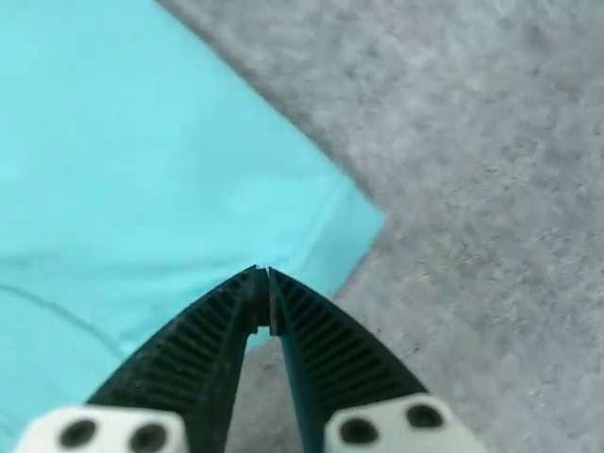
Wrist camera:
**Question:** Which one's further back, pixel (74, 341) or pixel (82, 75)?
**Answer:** pixel (74, 341)

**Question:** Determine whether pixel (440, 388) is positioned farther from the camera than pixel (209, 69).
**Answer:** yep

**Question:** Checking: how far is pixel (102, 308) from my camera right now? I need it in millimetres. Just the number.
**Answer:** 182

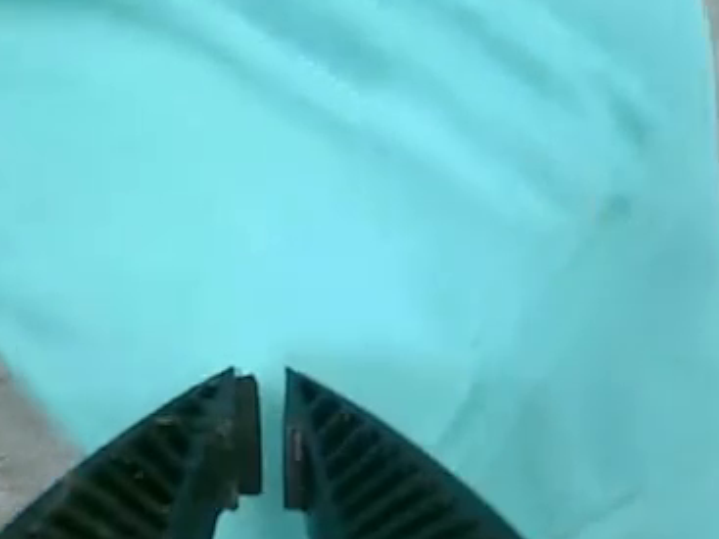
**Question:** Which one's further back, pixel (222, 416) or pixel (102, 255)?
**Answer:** pixel (102, 255)

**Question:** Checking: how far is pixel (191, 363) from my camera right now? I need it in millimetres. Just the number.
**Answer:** 151

